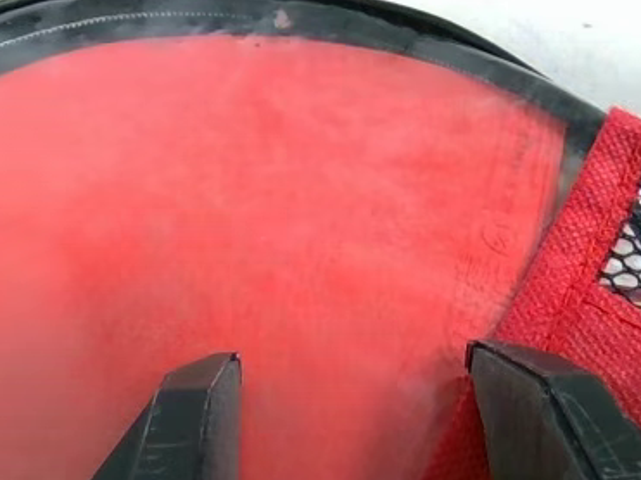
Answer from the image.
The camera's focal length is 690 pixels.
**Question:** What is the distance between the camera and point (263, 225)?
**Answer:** 13.4 cm

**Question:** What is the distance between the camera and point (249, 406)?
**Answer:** 10.7 cm

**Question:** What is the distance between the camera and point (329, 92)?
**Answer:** 16.3 cm

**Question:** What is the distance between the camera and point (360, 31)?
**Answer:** 17.9 cm

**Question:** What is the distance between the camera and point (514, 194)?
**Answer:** 14.0 cm

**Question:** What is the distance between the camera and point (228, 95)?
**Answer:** 16.2 cm

